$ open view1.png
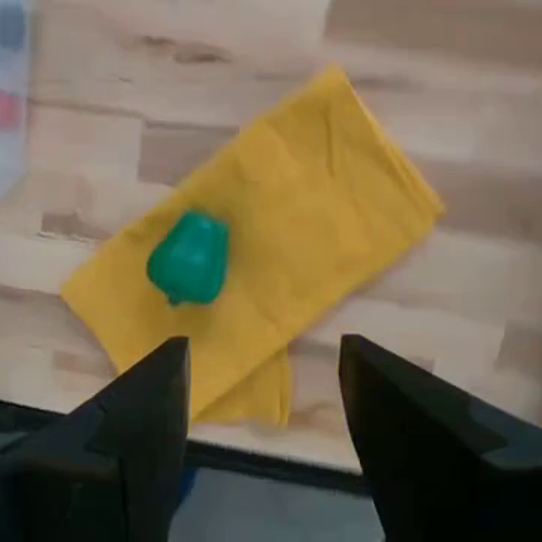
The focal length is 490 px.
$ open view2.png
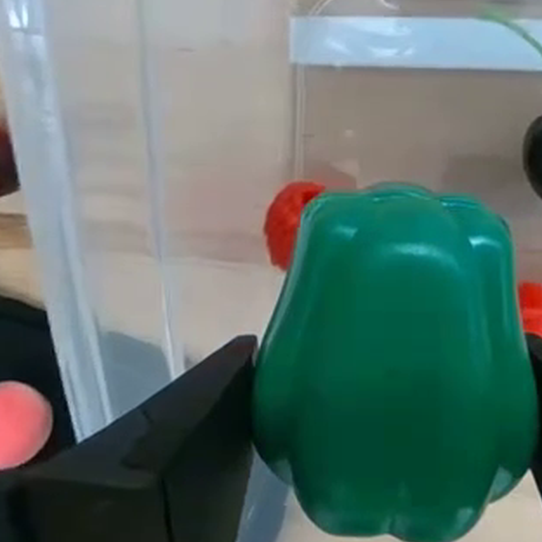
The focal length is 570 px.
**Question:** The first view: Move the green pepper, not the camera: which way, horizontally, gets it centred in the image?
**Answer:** Right

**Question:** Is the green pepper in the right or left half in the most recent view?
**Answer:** Right

